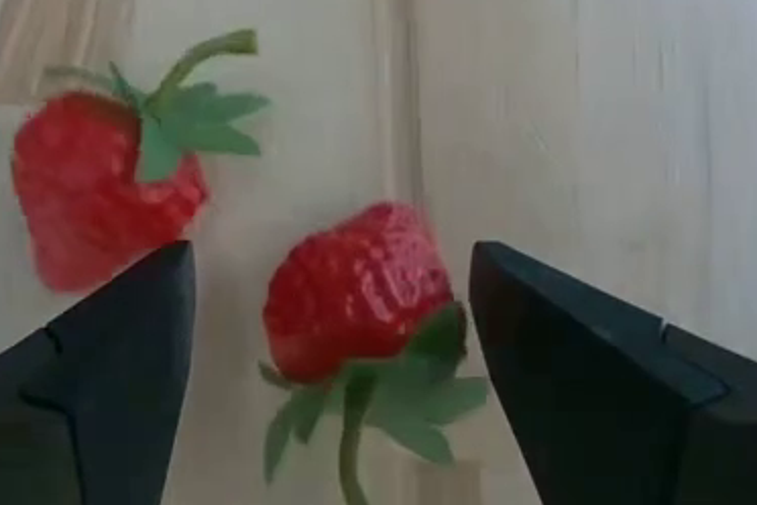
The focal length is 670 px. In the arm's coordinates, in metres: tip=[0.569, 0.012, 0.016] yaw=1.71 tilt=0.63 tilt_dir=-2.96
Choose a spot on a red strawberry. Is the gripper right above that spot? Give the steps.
Red strawberry: pixel (361, 279)
Where the gripper would land: (354, 272)
Error right in the image ≈ 0.001 m
Error up in the image ≈ -0.001 m
Image right, in the arm's axes = (cos(yaw), sin(yaw)) = (cos(1.71), sin(1.71)) = (-0.139, 0.990)
Image up, in the arm's axes = (-sin(yaw), cos(yaw)) = (-0.990, -0.139)
Move = error right × image right + error up × image up = 0.001 × (-0.139, 0.990) + (-0.001) × (-0.990, -0.139) = (0.001, 0.001) m
Goal = tip + move = (0.569, 0.012) + (0.001, 0.001) = (0.570, 0.013) m
Length of the move = √(0.001² + 0.001²) = 0.001 m
Lined up (within 0.02 m)? 0.001 < 0.02, so yes
